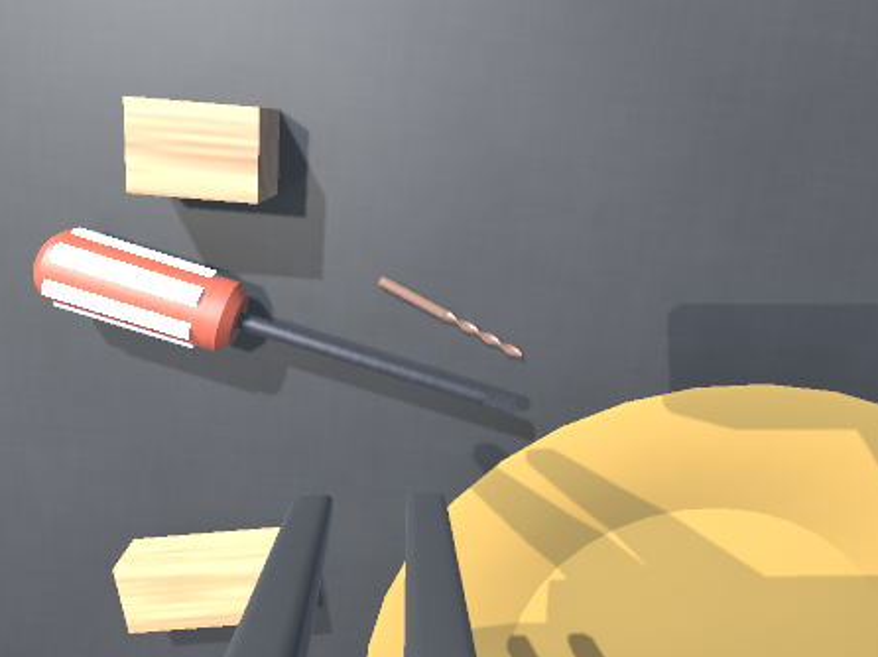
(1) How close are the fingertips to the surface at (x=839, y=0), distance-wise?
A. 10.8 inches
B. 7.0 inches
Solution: B
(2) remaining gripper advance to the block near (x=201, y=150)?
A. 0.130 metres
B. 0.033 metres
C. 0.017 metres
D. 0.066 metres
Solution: D
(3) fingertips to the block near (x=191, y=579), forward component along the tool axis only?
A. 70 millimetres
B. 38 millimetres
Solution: A
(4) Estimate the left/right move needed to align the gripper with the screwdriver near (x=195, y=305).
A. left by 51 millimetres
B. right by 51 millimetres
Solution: A
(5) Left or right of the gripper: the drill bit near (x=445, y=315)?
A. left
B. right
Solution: B
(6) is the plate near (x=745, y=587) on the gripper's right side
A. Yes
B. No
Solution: A
